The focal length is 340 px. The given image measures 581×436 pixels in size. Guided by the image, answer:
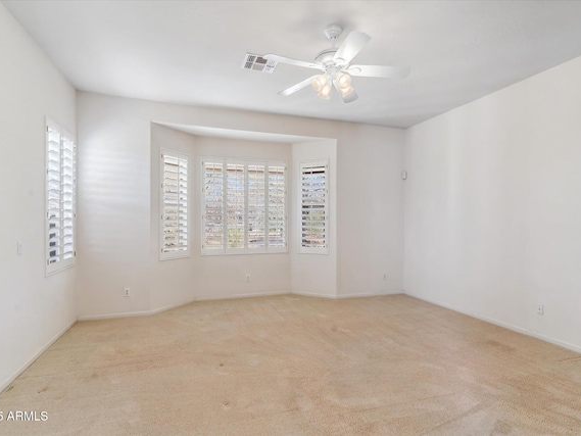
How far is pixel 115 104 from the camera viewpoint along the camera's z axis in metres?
4.47

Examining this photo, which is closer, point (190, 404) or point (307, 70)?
point (190, 404)

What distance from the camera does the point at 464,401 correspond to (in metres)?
2.40

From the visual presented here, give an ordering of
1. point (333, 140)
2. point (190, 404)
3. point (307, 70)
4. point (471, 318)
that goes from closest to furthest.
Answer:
point (190, 404) → point (307, 70) → point (471, 318) → point (333, 140)

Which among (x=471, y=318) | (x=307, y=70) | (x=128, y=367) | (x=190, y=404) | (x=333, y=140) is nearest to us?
(x=190, y=404)

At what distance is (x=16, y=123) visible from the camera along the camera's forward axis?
2891mm

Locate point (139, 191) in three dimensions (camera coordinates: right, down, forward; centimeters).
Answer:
(-200, -35, 454)

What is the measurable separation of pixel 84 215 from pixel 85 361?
194 centimetres

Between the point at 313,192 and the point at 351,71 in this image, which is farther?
the point at 313,192

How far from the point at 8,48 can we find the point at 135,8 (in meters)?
1.08

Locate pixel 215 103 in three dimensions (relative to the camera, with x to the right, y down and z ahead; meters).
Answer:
(-1.02, -1.58, 4.69)

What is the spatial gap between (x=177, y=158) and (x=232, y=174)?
903 mm

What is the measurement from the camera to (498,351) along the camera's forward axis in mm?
3281

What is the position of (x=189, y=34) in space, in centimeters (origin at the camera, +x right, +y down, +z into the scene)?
(-87, -160, 295)

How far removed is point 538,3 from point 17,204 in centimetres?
443

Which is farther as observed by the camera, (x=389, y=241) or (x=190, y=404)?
(x=389, y=241)

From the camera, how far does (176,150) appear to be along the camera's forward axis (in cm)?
505

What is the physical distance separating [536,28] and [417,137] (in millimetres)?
2840

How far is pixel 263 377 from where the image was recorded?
2.82 m

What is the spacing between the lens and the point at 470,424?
7.02 ft

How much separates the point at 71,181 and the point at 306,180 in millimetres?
3313

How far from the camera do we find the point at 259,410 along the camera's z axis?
92.1 inches

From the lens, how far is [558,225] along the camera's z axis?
3433 mm
